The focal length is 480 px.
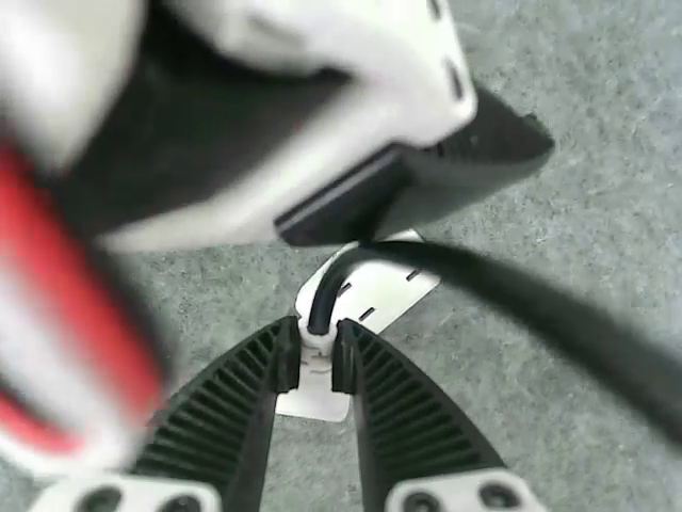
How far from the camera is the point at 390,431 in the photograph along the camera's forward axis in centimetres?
9.1

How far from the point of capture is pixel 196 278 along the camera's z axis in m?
0.182

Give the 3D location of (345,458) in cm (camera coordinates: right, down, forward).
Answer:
(-0.2, 8.1, 19.5)

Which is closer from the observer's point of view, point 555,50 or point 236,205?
point 236,205

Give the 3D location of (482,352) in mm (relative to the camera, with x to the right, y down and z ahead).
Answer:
(54, 39, 197)

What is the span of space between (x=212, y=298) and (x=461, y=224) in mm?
101

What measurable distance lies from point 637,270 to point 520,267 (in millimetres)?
51

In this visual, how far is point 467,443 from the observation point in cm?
8.6

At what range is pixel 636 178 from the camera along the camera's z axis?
19.9 centimetres

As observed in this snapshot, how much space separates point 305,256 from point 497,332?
0.277 ft

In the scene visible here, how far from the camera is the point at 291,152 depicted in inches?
2.11

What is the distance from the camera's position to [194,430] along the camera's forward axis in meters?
0.087

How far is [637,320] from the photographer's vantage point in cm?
20.4

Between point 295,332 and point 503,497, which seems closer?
point 503,497

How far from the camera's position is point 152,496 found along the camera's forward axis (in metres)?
0.070

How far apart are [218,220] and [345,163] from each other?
1.9 centimetres

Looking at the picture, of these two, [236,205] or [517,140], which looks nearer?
[236,205]

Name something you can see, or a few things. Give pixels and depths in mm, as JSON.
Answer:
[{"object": "small white plug", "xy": [317, 340], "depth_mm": 130}, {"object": "socket block", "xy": [384, 291], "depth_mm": 168}, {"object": "grey tabletop", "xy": [618, 213], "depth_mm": 199}]
